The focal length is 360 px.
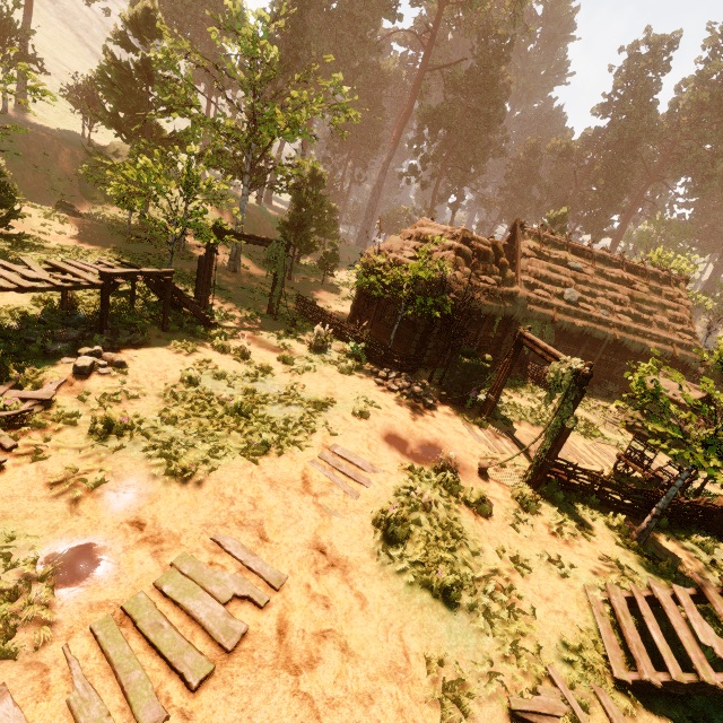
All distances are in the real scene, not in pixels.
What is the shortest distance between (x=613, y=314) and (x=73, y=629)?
1019 inches

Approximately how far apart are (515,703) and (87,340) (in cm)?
1139

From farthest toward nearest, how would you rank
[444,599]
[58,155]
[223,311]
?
[58,155] → [223,311] → [444,599]

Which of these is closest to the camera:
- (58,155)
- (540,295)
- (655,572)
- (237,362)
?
(655,572)

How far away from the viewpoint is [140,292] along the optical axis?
46.1ft

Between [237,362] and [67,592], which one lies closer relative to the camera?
[67,592]

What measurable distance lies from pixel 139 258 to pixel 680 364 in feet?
106

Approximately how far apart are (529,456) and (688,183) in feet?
214

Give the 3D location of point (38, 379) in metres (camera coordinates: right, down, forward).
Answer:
(-6.99, 0.38, 7.84)

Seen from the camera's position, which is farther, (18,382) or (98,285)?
(98,285)

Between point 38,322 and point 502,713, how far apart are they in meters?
12.9

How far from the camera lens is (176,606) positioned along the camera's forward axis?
196 inches

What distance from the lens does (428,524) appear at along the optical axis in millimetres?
7402

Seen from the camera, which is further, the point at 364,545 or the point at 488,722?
the point at 364,545

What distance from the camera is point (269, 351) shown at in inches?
544

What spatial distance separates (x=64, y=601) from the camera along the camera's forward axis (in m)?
4.66

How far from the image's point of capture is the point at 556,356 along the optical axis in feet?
33.9

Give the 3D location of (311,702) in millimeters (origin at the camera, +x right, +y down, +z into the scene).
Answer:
(-618, 4188, 4445)

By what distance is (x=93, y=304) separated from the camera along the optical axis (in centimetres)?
1139

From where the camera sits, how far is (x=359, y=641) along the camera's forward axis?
206 inches

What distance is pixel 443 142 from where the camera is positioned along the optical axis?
162 ft

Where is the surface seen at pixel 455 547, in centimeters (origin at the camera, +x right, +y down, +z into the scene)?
(184, 363, 705)

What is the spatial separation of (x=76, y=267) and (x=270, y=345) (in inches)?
257
